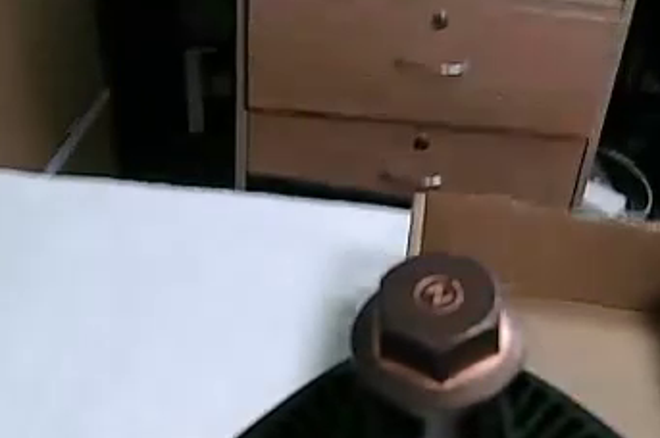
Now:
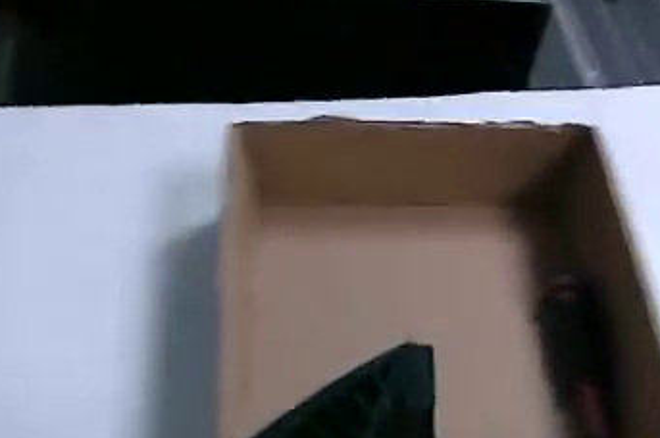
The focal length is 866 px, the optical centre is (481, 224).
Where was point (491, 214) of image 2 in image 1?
[627, 314]
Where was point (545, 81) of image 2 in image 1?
hidden
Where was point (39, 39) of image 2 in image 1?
hidden
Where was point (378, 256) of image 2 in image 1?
[524, 330]
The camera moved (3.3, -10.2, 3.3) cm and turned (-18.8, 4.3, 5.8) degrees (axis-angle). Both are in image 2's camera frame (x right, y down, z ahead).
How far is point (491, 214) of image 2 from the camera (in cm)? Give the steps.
In image 1: (627, 314)
Lens distortion: small
Without the rotation = (627, 314) rotated by (18.8, -4.3, -5.8) degrees = (557, 15)
Shift in y = 15 - 214 = -199 px
Pixels from centre = 15 - 224 = -209 px
Depth = (focal length * move down - pixels from centre * move ahead) / shift = (866 * (-10.2) - (-209) * 3.3) / (-199) = (-8833.2 - (-689.7)) / (-199) = -8143.5 / (-199) = 40.9 cm
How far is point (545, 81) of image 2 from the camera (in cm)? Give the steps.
In image 1: hidden, so can't triangulate
Depth: about 155.0 cm
